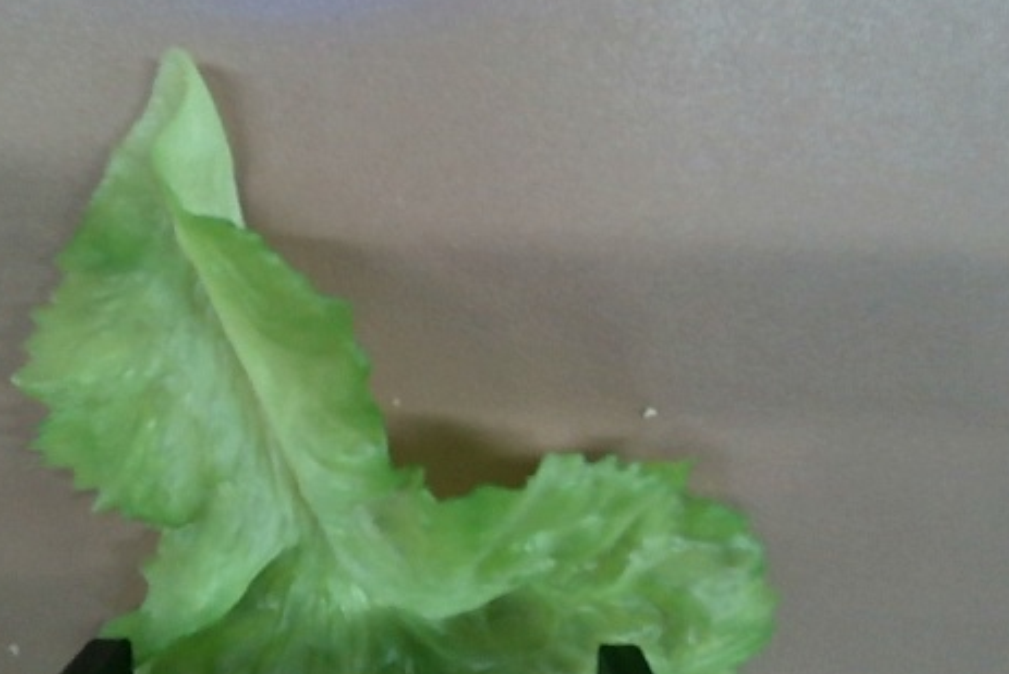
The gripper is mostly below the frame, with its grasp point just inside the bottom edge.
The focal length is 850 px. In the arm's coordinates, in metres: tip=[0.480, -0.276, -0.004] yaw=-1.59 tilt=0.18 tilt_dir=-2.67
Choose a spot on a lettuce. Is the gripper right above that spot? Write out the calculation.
Lettuce: at (367, 651)
Where the gripper would land: (372, 668)
Gap right in the picture: about -0.001 m
Gap up in the picture: about 0.013 m
Picture right, in the arm's axes = (cos(yaw), sin(yaw)) = (cos(-1.59), sin(-1.59)) = (-0.019, -1.000)
Picture up, in the arm's axes = (-sin(yaw), cos(yaw)) = (1.000, -0.019)
Move = gap right * picture right + gap up * picture up = -0.001 * (-0.019, -1.000) + 0.013 * (1.000, -0.019) = (0.013, 0.001) m
Target = tip + move = (0.480, -0.276) + (0.013, 0.001) = (0.493, -0.275) m
Distance to move = sqrt(0.013^2 + 0.001^2) = 0.013 m
Lined up (within 0.02 m)? 0.013 < 0.02, so yes
